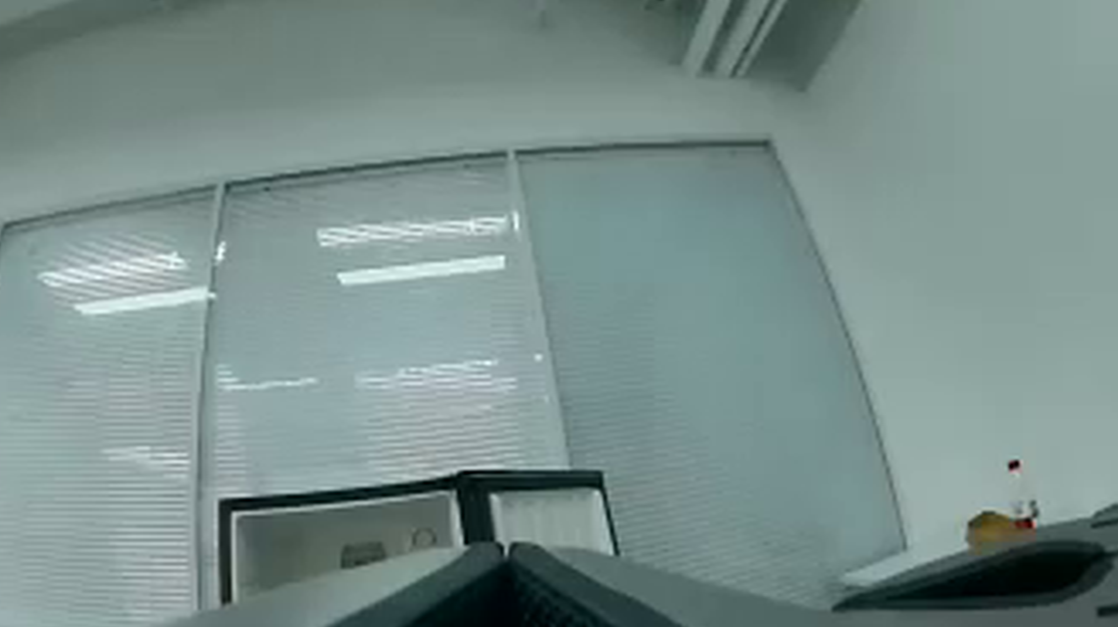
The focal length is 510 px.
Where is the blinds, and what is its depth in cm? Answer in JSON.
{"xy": [376, 311], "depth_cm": 162.4}
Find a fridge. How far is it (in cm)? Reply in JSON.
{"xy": [339, 536], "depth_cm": 94.5}
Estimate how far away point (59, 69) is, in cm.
207.5
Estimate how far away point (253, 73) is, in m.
2.038
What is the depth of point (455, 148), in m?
1.878
